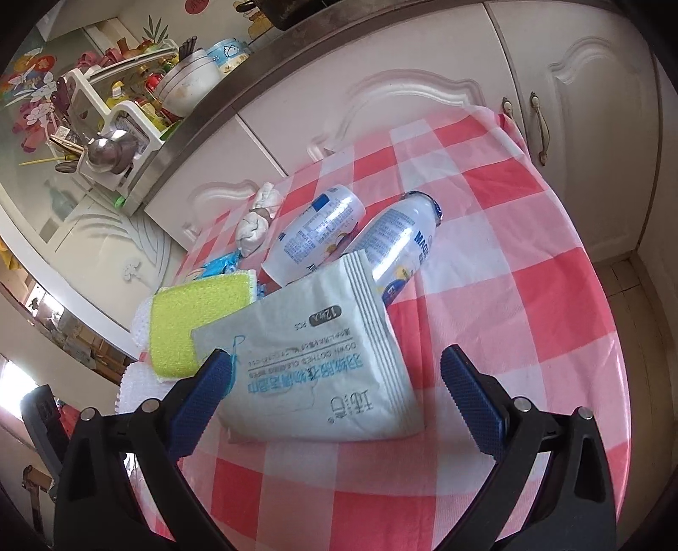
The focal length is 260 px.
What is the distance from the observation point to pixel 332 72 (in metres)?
0.275

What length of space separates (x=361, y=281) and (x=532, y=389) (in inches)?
3.99

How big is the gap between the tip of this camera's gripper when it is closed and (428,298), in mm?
62

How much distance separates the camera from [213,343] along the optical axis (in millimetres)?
153

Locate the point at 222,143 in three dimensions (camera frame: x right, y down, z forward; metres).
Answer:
(-0.198, -0.231, 0.380)

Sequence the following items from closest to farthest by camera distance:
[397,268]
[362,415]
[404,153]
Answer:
[362,415] → [397,268] → [404,153]

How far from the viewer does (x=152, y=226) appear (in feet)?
2.011

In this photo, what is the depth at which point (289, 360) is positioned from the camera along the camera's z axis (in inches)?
5.14

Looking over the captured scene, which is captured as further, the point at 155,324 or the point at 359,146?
the point at 359,146

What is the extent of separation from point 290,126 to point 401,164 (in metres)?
0.207

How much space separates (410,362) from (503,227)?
0.106 m

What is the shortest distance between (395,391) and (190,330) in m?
0.162

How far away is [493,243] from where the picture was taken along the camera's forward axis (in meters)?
0.142

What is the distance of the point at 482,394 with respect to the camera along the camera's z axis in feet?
0.233

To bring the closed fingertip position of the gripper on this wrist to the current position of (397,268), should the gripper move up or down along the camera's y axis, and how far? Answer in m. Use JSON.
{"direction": "up", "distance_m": 0.041}

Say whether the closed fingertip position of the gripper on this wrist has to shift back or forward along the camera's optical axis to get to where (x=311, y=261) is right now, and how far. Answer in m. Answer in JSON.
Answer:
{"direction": "forward", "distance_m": 0.076}

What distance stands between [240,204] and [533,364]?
0.500m

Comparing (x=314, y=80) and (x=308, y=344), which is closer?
(x=308, y=344)

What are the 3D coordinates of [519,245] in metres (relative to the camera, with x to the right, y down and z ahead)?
(0.113, -0.019, 0.130)

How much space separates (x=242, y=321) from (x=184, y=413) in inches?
3.28

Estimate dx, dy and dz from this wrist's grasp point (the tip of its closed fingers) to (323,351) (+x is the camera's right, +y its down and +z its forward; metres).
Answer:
(-0.007, 0.000, -0.004)

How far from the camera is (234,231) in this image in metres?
0.399

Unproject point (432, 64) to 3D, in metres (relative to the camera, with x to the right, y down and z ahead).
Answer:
(0.130, -0.282, 0.241)

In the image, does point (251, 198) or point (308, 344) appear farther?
point (251, 198)

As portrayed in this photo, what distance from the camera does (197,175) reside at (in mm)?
437

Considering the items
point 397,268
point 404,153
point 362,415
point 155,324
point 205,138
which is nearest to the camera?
point 362,415

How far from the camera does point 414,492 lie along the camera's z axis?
8.7cm
